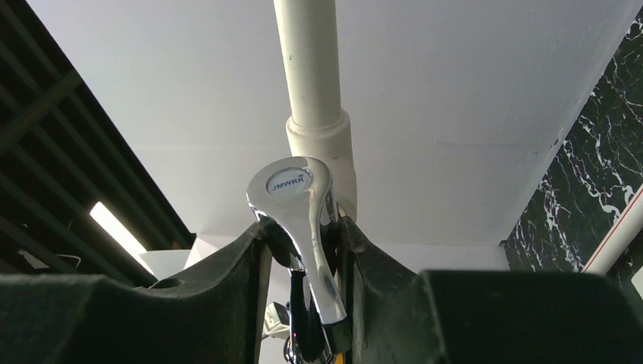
which farther point column 564, row 142 vs point column 587, row 17 - point column 564, row 142
depth order point column 45, row 224 vs point column 500, row 80 - farther - point column 45, row 224
point column 207, row 53 distance from lens - 23.7 inches
lens-to-point column 426, row 29 distance - 20.6 inches
depth at point column 258, row 121 - 27.8 inches
